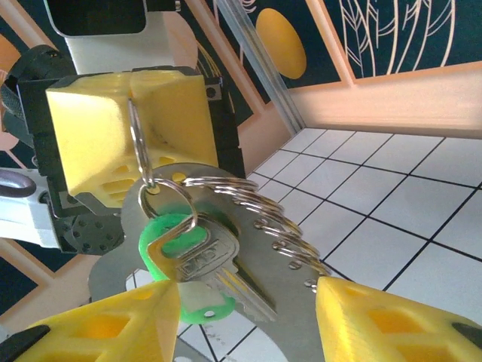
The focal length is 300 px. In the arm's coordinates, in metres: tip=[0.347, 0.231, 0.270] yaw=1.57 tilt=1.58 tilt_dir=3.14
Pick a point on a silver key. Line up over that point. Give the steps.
Silver key: pixel (208, 264)
Going straight down, the gripper lands at: (288, 345)
Gap right in the image ≈ -0.008 m
Gap up in the image ≈ 0.007 m
Image right, in the arm's axes = (cos(yaw), sin(yaw)) = (cos(1.57), sin(1.57)) = (0.001, 1.000)
Image up, in the arm's axes = (-sin(yaw), cos(yaw)) = (-1.000, 0.001)
Move = gap right * image right + gap up * image up = -0.008 * (0.001, 1.000) + 0.007 * (-1.000, 0.001) = (-0.007, -0.008) m
Target = tip + move = (0.347, 0.231) + (-0.007, -0.008) = (0.340, 0.223) m
Distance to move = sqrt((-0.007)^2 + (-0.008)^2) = 0.011 m
Lined up already (within 0.02 m)? 0.011 < 0.02, so yes
